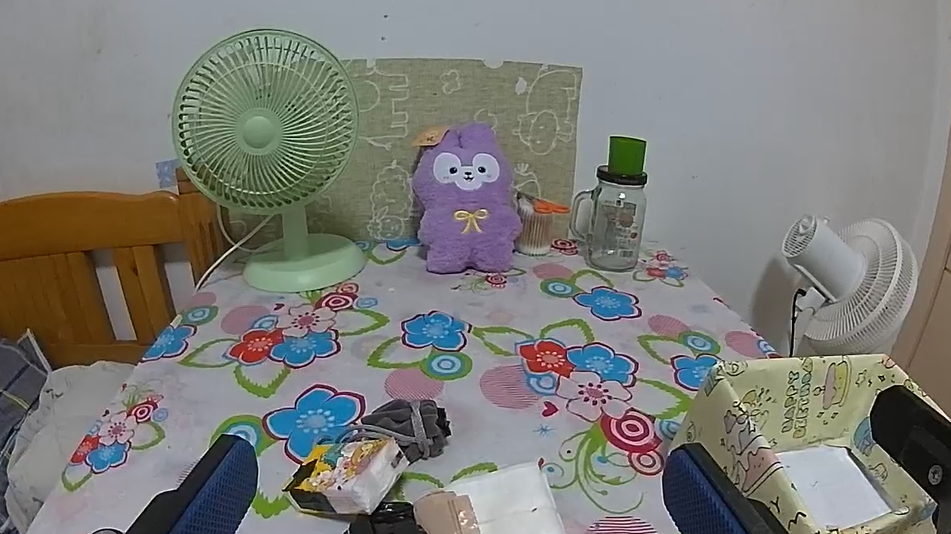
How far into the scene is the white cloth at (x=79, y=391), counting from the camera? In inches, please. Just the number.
20.1
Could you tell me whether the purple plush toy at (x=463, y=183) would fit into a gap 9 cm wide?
no
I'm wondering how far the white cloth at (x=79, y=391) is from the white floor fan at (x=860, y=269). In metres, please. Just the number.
1.253
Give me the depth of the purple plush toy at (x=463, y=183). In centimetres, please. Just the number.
63.9
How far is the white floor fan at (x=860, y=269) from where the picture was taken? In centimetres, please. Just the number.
65.3
